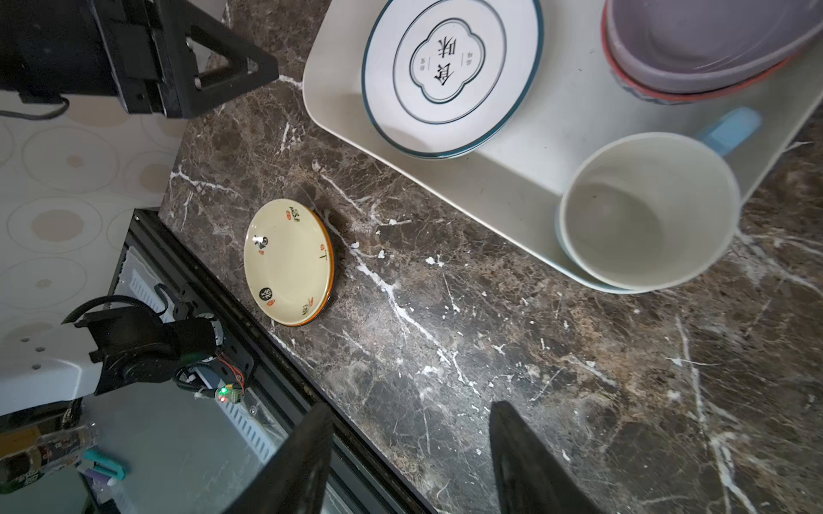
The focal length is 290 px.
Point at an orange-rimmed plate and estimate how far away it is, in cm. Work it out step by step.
Position in the image: (330, 254)
Edges: (289, 199), (289, 326)
Span in the image = 326 - 199 = 127 px
Actual span ≈ 15.3 cm
Distance = focal length · actual span / span in the image = 290 · 15.3 / 127 = 34.9 cm
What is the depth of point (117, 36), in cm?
16.4
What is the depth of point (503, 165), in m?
0.291
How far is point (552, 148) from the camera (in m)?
0.273
